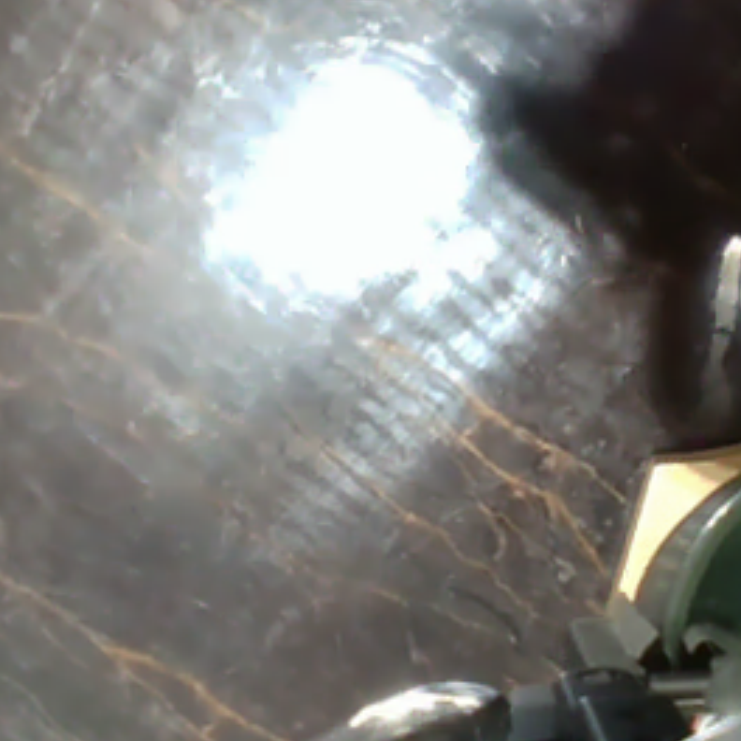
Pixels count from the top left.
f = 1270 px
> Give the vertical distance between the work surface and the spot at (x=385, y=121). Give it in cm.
0.0 centimeters
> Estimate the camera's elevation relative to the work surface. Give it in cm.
39.7 centimeters
